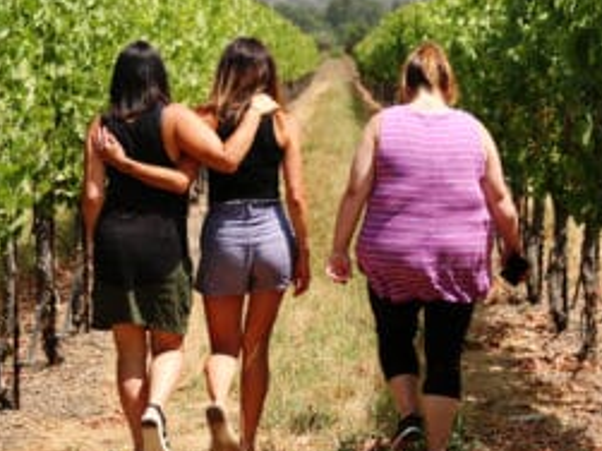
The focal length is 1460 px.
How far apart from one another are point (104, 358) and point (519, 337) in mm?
3854

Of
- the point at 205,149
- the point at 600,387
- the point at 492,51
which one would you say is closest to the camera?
the point at 205,149

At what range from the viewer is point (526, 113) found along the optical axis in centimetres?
1379

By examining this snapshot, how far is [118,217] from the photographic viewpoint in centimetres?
758

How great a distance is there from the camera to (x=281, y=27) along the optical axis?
54489 millimetres

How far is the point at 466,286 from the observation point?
298 inches

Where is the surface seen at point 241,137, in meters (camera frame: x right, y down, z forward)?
(-0.31, -0.45, 7.51)

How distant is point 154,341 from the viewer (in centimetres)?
764

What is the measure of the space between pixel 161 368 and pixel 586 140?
10.6ft

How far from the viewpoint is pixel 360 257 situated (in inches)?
298

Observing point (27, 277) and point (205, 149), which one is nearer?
point (205, 149)

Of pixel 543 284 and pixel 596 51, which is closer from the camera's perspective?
pixel 596 51

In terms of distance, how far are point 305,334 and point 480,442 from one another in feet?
11.4

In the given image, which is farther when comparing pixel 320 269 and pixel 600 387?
pixel 320 269

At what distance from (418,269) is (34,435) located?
351cm

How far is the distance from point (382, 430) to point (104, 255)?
256 centimetres

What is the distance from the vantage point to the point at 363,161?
24.8ft

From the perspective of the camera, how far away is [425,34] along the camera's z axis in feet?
94.1

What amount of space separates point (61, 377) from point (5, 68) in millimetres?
3161

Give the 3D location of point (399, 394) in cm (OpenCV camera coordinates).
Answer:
(53, 92, 796)

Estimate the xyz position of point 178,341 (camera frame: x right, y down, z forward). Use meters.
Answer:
(-0.65, 0.62, 7.70)

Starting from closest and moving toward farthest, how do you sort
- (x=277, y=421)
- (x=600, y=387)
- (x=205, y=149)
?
(x=205, y=149)
(x=277, y=421)
(x=600, y=387)

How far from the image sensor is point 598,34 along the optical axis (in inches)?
391
